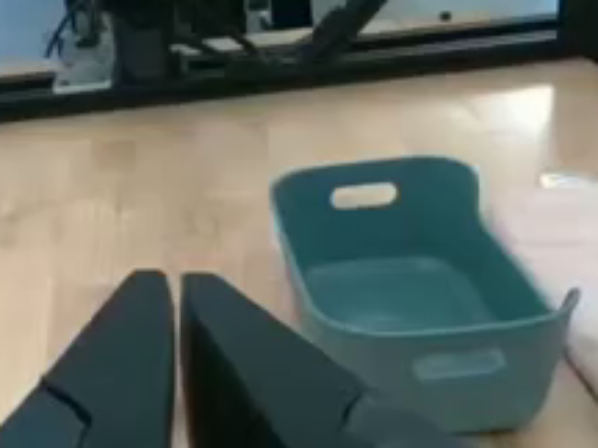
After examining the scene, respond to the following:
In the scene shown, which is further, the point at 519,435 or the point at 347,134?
the point at 347,134

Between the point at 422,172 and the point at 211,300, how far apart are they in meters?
0.382

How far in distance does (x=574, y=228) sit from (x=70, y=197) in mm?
308

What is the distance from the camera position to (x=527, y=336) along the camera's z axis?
1.155ft

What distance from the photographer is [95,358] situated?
7.9cm

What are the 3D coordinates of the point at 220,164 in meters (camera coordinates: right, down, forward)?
(-0.058, -0.042, 0.636)

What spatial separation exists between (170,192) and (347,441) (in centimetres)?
54.2

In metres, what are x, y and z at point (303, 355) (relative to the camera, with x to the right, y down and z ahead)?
(0.000, 0.012, 0.085)

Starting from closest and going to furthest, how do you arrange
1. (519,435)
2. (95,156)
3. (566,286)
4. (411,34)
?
1. (519,435)
2. (566,286)
3. (95,156)
4. (411,34)

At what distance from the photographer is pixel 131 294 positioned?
0.099 meters

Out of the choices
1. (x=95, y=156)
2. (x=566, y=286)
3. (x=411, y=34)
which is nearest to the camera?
(x=566, y=286)

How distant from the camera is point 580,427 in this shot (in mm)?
394

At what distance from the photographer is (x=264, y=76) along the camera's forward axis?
2.506ft

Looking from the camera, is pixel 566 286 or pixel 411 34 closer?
pixel 566 286

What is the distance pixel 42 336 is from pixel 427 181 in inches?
8.28

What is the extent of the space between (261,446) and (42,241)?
49.2 centimetres

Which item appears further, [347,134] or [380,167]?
[347,134]

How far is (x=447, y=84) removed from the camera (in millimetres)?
760

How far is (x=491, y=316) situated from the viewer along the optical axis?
44.9 cm

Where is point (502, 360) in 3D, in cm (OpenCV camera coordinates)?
(7.1, 4.9, 35.4)

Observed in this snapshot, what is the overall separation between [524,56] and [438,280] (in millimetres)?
372

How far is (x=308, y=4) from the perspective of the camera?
1.170 m

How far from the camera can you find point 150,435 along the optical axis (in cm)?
6.7
